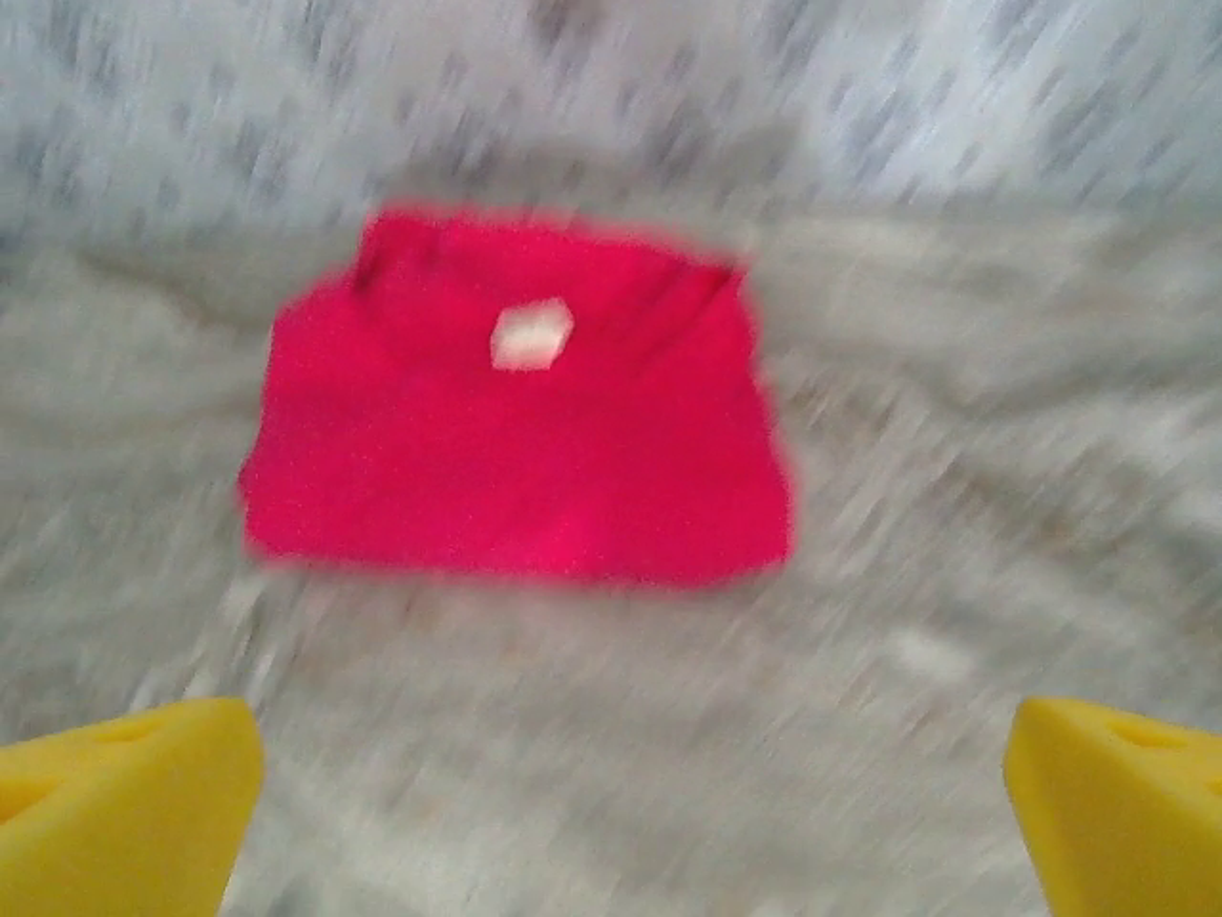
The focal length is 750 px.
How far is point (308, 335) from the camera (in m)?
0.314
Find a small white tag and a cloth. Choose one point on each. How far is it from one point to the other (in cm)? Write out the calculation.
Small white tag: pixel (531, 333), depth ≈ 32.7 cm
Cloth: pixel (621, 463), depth ≈ 29.9 cm
Offset in the image plane ≈ 6.9 cm
Depth offset = 32.7 - 29.9 = 2.8 cm
Distance = sqrt(offset in the image plane^2 + depth offset^2) = sqrt(6.9^2 + 2.8^2) = 7.4 cm
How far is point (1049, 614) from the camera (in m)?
0.299
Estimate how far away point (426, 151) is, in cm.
41.1
